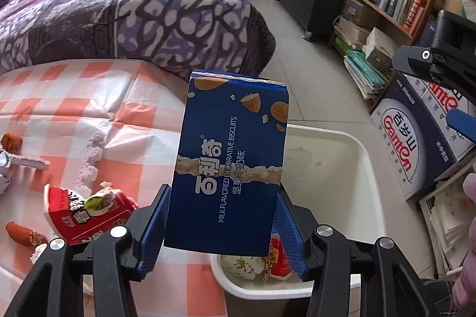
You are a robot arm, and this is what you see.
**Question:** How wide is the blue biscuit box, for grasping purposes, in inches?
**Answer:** 2.1 inches

